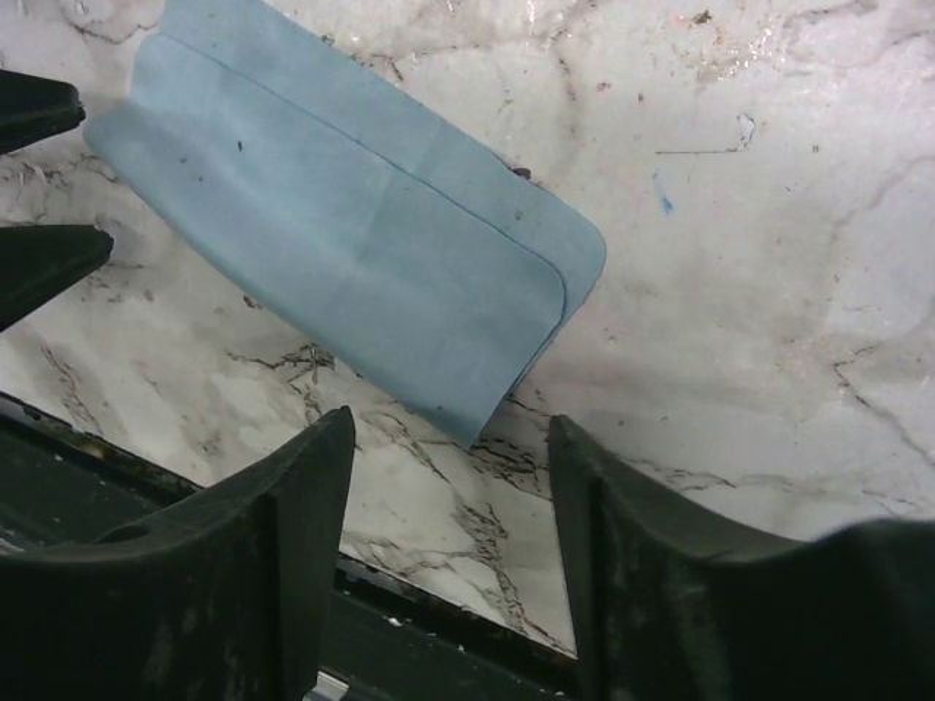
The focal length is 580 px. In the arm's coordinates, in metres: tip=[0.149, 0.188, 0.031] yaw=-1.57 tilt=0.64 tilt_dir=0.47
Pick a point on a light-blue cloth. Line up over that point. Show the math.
Light-blue cloth: pixel (332, 196)
Spot straight below the gripper: (475, 400)
Offset right in the image ~ -0.040 m
Offset up in the image ~ 0.058 m
Image right, in the arm's axes = (cos(yaw), sin(yaw)) = (cos(-1.57), sin(-1.57)) = (0.001, -1.000)
Image up, in the arm's axes = (-sin(yaw), cos(yaw)) = (1.000, 0.001)
Move = offset right * image right + offset up * image up = -0.040 * (0.001, -1.000) + 0.058 * (1.000, 0.001) = (0.058, 0.040) m
Target = tip + move = (0.149, 0.188) + (0.058, 0.040) = (0.207, 0.228) m
Length of the move = sqrt(0.058**2 + 0.040**2) = 0.070 m
Lined up before the move (within 0.02 m)? 0.070 >= 0.02, so no
